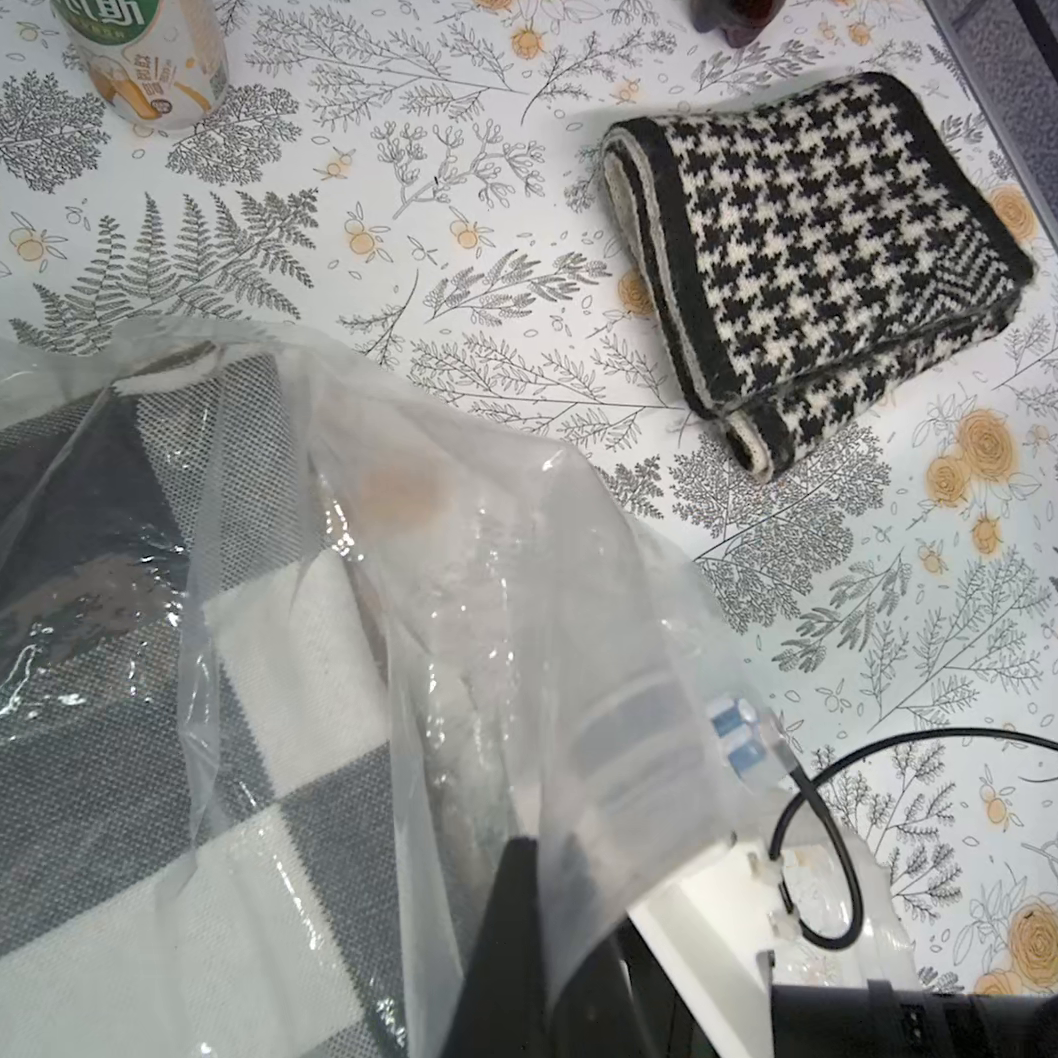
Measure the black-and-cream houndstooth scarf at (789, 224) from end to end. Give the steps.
Physical size ≈ 17.5 cm
Edge pixels: (717, 113), (893, 384)
Size in pixels = sqrt((893 - 717)^2 + (384 - 113)^2) = 323 px
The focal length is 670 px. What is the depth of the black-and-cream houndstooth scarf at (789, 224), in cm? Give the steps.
Distance = focal length * physical size / size in pixels = 670 * 17.5 / 323 = 36.3 cm
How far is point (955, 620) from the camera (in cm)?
39.6
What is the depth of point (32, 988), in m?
0.225
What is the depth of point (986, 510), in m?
0.419
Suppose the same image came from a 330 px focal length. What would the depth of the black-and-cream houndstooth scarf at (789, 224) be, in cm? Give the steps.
Distance = focal length * physical size / size in pixels = 330 * 17.5 / 323 = 17.9 cm
